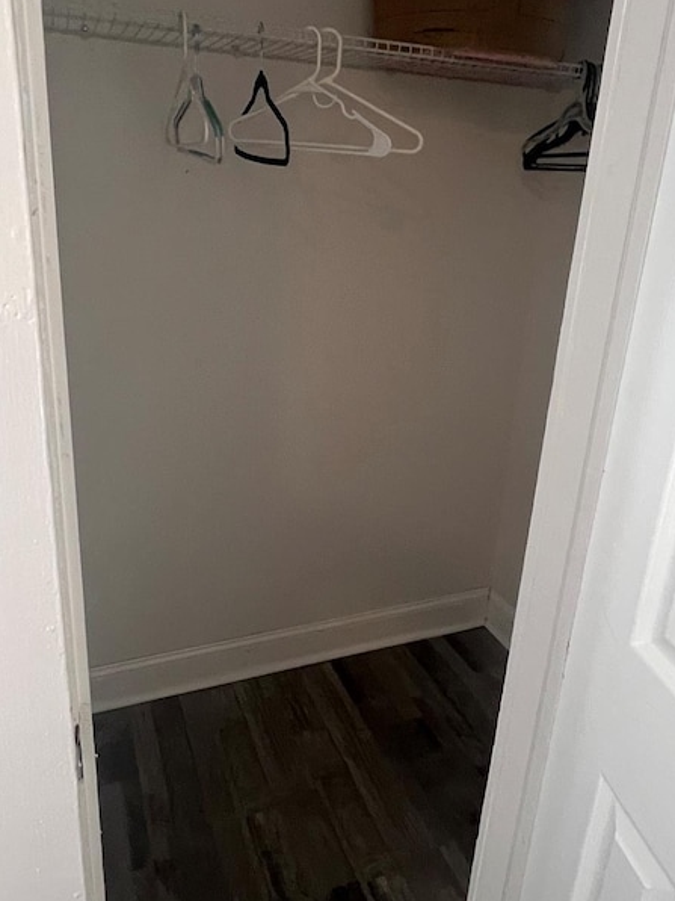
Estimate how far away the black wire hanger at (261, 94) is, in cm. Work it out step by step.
Endpoints: (263, 23), (236, 155)
Real size: about 29.3 cm
Size in the image = sqrt((263 - 236)^2 + (155 - 23)^2) = 135 px
Focal length: about 760 px
Distance = focal length * real size / size in the image = 760 * 29.3 / 135 = 164.9 cm
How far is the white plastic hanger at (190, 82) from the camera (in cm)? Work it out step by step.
Endpoints: (199, 26), (183, 155)
Real size: about 27.6 cm
Size in the image = sqrt((199 - 183)^2 + (155 - 26)^2) = 130 px
Distance = focal length * real size / size in the image = 760 * 27.6 / 130 = 161.4 cm
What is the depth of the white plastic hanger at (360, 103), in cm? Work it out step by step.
Endpoints: (311, 29), (414, 155)
Real size: about 36.4 cm
Size in the image = sqrt((414 - 311)^2 + (155 - 29)^2) = 163 px
Distance = focal length * real size / size in the image = 760 * 36.4 / 163 = 169.7 cm
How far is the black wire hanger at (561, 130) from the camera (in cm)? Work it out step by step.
Endpoints: (584, 60), (566, 172)
Real size: about 28.7 cm
Size in the image = sqrt((584 - 566)^2 + (172 - 60)^2) = 113 px
Distance = focal length * real size / size in the image = 760 * 28.7 / 113 = 193.0 cm
